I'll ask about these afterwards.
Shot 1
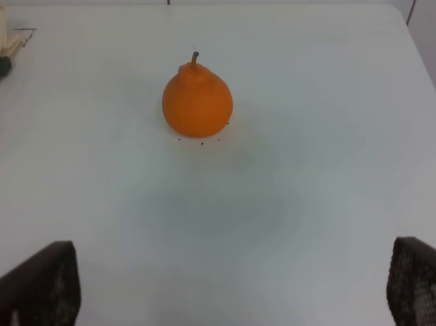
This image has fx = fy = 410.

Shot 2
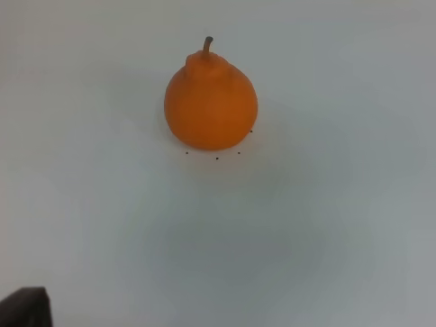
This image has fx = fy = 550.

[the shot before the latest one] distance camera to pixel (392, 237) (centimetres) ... 42
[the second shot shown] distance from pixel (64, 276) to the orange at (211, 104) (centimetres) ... 18
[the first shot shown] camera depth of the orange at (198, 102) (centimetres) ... 46
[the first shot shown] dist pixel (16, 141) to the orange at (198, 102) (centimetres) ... 23
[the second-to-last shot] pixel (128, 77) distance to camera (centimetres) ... 58
